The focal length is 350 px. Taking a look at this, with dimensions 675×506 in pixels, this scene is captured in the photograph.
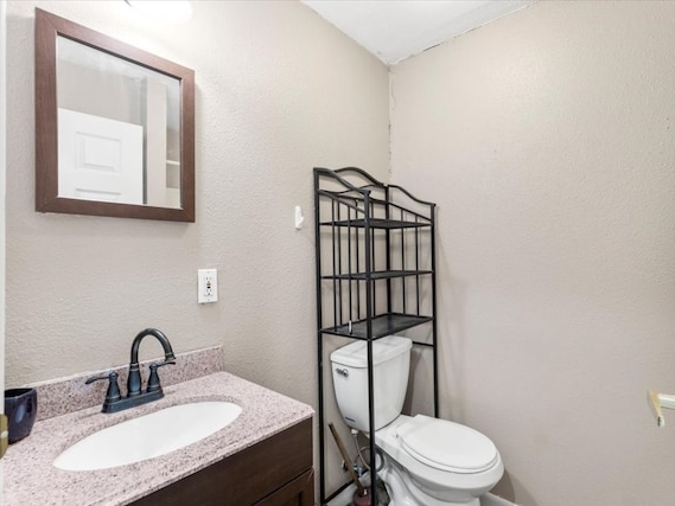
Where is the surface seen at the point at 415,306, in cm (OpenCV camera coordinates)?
(45, 31, 201)

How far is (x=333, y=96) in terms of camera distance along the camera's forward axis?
1756 mm

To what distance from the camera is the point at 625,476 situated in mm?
1435

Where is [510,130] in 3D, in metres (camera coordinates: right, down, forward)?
(0.84, -0.60, 1.70)

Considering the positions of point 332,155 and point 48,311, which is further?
point 332,155

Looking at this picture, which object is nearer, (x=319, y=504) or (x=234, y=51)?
(x=234, y=51)

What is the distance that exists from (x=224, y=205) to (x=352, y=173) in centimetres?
81

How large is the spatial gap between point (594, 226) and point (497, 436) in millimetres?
1103

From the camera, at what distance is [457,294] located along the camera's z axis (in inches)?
73.7

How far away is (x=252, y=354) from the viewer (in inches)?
53.5

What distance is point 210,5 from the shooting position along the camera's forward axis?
1233 millimetres

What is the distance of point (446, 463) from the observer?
53.5 inches

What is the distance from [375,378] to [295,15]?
1696 millimetres

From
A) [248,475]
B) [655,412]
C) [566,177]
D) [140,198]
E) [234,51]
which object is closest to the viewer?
[655,412]

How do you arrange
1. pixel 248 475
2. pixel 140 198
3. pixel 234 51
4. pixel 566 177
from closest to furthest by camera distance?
pixel 248 475
pixel 140 198
pixel 234 51
pixel 566 177

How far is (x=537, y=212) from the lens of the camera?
163cm

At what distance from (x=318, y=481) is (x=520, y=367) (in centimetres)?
109

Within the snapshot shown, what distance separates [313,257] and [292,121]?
624mm

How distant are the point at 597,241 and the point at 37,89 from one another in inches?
79.3

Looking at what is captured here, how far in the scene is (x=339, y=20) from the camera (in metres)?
1.72

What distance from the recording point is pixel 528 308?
5.44 feet

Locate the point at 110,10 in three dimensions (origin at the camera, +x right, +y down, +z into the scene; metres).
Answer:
(-0.66, -0.71, 1.00)

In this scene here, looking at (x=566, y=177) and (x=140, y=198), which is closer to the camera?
(x=140, y=198)
